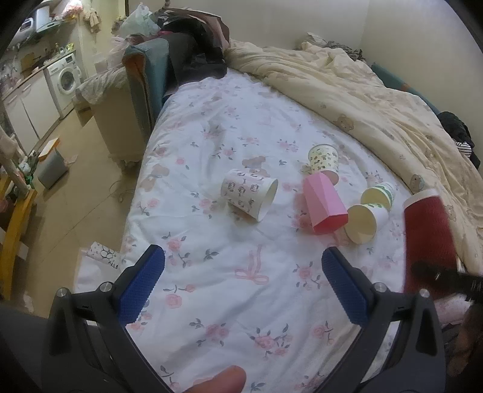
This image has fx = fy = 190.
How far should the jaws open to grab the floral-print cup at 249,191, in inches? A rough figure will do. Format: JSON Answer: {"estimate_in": 2}
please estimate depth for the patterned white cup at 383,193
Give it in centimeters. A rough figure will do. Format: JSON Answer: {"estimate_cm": 29}
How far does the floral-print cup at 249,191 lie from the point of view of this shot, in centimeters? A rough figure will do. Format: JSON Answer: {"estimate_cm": 27}
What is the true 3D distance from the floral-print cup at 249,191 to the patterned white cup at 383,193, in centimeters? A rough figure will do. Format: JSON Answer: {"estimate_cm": 26}
